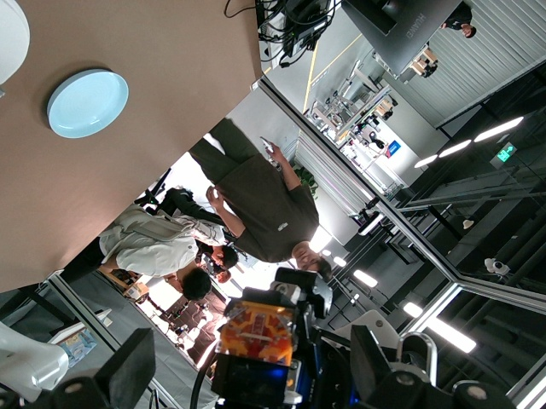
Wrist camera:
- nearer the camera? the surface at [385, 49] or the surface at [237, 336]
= surface at [237, 336]
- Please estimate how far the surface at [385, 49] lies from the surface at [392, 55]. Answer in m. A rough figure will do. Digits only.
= 0.03
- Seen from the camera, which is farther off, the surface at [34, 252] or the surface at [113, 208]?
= surface at [113, 208]
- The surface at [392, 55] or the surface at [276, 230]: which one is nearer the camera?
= surface at [392, 55]
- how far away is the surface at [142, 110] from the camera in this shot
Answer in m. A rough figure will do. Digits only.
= 0.92
